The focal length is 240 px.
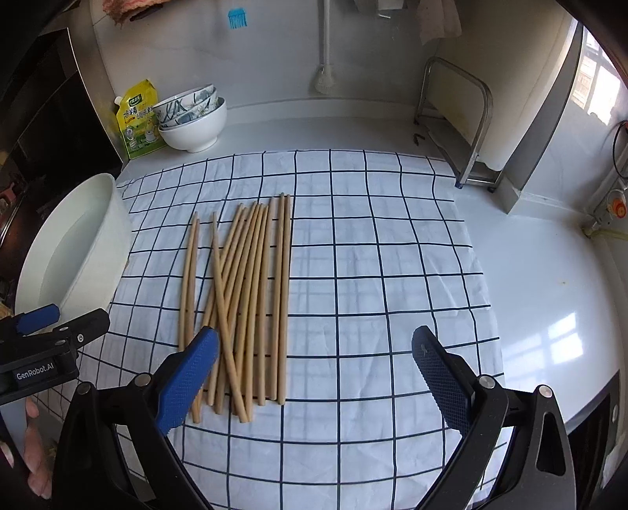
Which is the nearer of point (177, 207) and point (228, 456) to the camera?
point (228, 456)

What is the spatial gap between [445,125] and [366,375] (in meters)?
0.47

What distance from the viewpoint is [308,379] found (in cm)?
19.1

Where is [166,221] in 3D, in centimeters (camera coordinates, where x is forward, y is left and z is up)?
(28.8, 20.8, 6.4)

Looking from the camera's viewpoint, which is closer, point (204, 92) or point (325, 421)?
point (325, 421)

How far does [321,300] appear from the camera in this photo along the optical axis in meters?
0.23

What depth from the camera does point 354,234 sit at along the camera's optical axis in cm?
26.4

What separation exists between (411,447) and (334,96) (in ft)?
1.81

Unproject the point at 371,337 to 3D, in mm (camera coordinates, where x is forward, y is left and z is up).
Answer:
(207, -50, -62)

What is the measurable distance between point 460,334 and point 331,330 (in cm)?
12.8

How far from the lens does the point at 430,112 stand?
0.39 m

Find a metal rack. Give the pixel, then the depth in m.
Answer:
(455, 118), 0.275 m

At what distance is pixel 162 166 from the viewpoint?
14.74 inches

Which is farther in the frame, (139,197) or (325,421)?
(139,197)

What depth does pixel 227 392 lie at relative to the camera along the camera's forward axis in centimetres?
18.4

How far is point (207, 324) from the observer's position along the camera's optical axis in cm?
21.4

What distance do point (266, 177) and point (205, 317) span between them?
20.3 cm

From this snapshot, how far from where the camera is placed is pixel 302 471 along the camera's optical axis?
146 millimetres
